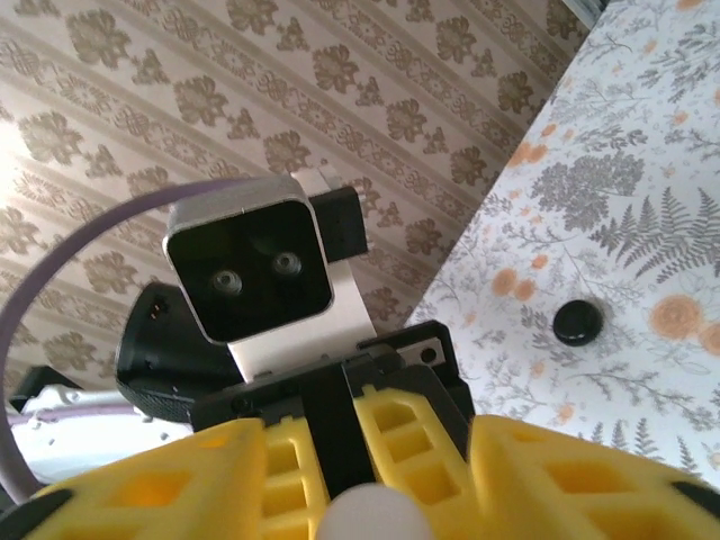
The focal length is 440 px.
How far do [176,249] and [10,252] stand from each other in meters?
0.646

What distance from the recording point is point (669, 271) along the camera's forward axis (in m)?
0.398

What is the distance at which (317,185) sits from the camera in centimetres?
15.0

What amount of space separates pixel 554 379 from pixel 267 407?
1.289 feet

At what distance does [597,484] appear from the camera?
71 mm

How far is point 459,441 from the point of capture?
10.5cm

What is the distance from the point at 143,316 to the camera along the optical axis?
0.688 ft

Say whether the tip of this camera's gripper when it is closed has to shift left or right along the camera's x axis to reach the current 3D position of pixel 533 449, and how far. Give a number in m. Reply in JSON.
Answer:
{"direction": "right", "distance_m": 0.027}

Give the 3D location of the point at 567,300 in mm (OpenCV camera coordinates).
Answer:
(224, 34, 479)

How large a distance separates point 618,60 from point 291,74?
0.444 metres

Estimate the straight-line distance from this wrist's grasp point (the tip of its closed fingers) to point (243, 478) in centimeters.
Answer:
2.7

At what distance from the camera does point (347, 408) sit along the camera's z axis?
0.467ft

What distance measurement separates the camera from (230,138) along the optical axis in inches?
24.84

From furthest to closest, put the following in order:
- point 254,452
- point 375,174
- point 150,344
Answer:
1. point 375,174
2. point 150,344
3. point 254,452

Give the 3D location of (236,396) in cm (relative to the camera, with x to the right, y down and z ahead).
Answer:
(-4.1, 4.1, 14.1)

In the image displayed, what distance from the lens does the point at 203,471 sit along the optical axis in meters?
0.069

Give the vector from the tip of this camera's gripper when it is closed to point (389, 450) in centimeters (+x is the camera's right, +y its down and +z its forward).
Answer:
(0.5, 0.9, 1.5)

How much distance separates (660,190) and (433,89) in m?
0.375

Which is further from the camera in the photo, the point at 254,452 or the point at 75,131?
the point at 75,131

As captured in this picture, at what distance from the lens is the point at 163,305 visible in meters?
0.211

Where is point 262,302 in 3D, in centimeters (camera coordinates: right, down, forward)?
(-3.0, 1.0, 13.3)

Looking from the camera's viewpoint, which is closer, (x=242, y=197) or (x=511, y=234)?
(x=242, y=197)

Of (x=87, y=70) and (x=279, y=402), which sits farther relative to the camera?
(x=87, y=70)

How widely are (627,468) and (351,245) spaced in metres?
0.098

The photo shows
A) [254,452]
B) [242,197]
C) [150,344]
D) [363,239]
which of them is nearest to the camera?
[254,452]

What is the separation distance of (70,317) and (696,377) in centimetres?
76.3

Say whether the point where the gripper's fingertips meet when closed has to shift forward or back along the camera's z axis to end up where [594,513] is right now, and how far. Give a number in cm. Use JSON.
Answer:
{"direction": "back", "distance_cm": 3.6}
